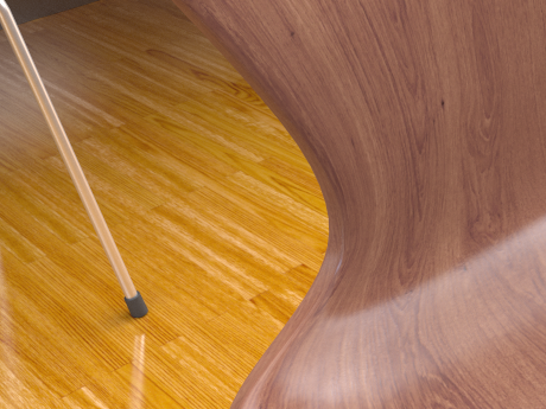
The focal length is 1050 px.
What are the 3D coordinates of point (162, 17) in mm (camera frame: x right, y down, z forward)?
(-195, -331, 1857)

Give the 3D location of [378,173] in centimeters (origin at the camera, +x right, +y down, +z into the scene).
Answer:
(4, -1, 37)

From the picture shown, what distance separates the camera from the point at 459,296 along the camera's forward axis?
1.27 feet

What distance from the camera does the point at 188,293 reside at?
109 cm

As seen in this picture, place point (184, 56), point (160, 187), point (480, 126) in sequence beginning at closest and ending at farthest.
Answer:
point (480, 126)
point (160, 187)
point (184, 56)

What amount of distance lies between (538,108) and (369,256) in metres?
0.10

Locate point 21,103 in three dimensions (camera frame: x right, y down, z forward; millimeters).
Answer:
(-370, -150, 1573)

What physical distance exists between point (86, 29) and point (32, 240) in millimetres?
709

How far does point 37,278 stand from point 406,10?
0.86m

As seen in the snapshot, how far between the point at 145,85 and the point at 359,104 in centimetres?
126

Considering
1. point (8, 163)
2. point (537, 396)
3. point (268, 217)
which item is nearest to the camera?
point (537, 396)

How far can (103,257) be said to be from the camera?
117 centimetres

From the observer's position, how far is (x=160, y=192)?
1.29 meters

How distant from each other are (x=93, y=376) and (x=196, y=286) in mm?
159

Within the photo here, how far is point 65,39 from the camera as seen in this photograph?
1799mm

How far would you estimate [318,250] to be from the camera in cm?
114

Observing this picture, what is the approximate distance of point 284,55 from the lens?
1.08ft

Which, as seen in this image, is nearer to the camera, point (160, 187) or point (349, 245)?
point (349, 245)

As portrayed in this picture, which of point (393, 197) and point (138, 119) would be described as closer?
point (393, 197)

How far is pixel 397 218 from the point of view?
376 mm

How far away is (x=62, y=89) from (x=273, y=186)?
1.59 feet

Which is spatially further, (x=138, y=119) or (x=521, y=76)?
(x=138, y=119)

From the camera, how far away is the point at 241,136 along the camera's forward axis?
4.60 ft
